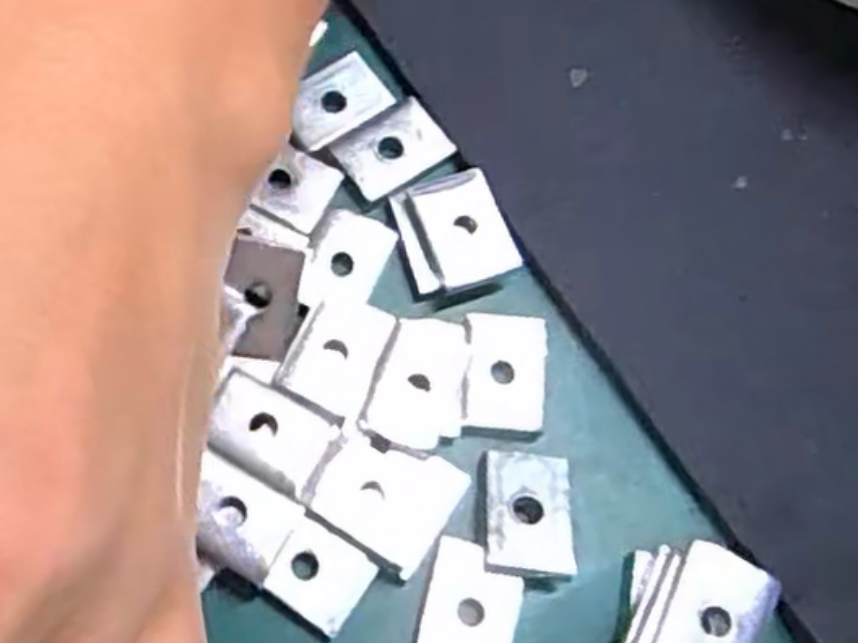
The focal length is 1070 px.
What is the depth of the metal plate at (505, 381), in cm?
25.2
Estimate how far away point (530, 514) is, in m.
0.235
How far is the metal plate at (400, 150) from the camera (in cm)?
27.5
